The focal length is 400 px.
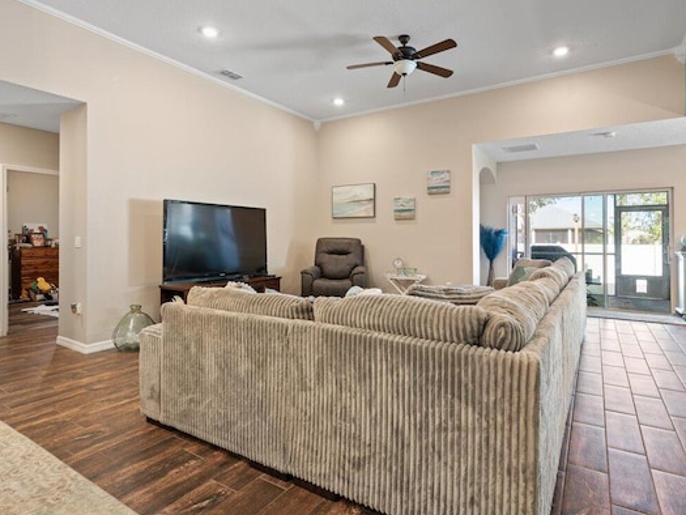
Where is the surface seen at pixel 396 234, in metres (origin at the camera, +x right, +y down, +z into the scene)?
(0.83, -0.35, 5.99)

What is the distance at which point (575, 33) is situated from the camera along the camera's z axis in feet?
12.4

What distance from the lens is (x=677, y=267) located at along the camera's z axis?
5364 millimetres

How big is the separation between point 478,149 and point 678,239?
3.07m

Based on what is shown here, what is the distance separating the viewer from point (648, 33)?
3.73 meters

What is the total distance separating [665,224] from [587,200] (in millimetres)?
1051

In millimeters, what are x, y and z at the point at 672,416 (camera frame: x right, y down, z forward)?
(2036, 979, 2370)

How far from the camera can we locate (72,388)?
9.75 feet

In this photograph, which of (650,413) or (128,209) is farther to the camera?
(128,209)

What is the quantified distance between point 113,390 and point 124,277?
1580 millimetres

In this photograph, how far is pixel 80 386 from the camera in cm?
302

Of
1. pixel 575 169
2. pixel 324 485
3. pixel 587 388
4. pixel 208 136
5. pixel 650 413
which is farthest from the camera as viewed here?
pixel 575 169

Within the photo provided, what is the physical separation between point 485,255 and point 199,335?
5.63m

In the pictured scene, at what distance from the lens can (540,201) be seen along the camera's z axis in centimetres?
635

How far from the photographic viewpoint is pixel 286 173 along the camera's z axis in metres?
6.11

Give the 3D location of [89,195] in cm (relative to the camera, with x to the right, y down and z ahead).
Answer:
(-242, -60, 389)

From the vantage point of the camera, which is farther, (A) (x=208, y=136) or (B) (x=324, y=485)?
(A) (x=208, y=136)

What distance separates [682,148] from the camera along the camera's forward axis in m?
5.26

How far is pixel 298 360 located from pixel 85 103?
12.0 feet

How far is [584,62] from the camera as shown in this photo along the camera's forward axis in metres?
4.37

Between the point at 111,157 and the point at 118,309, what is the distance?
1.53m

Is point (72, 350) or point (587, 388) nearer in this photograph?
point (587, 388)

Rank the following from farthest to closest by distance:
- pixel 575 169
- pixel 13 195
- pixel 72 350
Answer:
1. pixel 13 195
2. pixel 575 169
3. pixel 72 350
